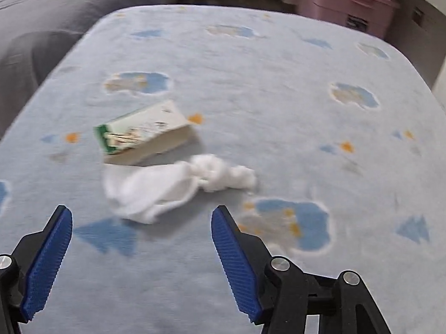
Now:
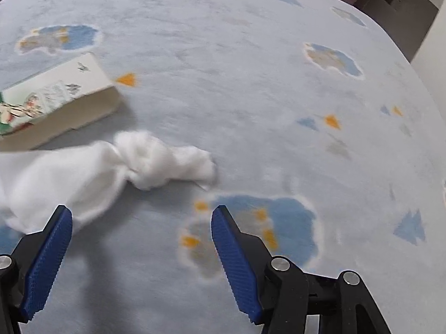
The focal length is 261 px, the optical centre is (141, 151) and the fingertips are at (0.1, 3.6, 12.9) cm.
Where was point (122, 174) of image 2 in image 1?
[196, 181]
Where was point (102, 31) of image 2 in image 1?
[172, 79]
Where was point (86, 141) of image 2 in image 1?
[169, 161]
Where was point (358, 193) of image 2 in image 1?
[365, 200]
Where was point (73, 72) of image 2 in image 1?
[160, 113]
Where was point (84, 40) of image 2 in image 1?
[159, 86]
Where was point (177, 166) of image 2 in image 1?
[232, 178]
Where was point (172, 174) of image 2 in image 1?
[228, 183]
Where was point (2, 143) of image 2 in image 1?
[111, 159]
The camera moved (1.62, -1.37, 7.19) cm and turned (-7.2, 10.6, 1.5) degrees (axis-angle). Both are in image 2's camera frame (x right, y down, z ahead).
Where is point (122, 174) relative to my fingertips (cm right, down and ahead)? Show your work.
Match in image 1: (196, 181)
Lens distortion: small
Corrected for the turn = (196, 181) rotated by (7.2, -10.6, -1.5) degrees = (147, 147)
Parallax in y = 147 - 174 = -27 px
Pixels from centre = 147 - 151 = -4 px
Depth = (focal length · move down - pixels from centre · move ahead) / parallax = (261 · (-1.37) - (-4) · 7.19) / (-27) = (-357.57 - (-28.76)) / (-27) = -328.81 / (-27) = 12.2 cm
Right of the camera = (x - centre x) · depth / focal length = (122 - 141) · 12.2 / 261 = -0.9 cm
Down from the camera = (y - centre y) · depth / focal length = (174 - 151) · 12.2 / 261 = 1.1 cm
From the fingertips = (right, down, depth) - fingertips = (-0.9, 1.1, 12.2) - (0.1, 3.6, 12.9) = (-1.0, -2.5, -0.7) cm
Is that point where the fingertips would close? no
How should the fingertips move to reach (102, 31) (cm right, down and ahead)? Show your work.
Match in image 1: (172, 79)
Lens distortion: too large to triangulate
Depth ≈ 23.2 cm
Right of the camera ≈ -3.8 cm
Down from the camera ≈ -11.6 cm
From the fingertips = (right, down, depth) - fingertips = (-3.8, -11.6, 23.2) - (0.1, 3.6, 12.9) = (-3.9, -15.2, 10.3) cm
Is that point where the fingertips would close? no
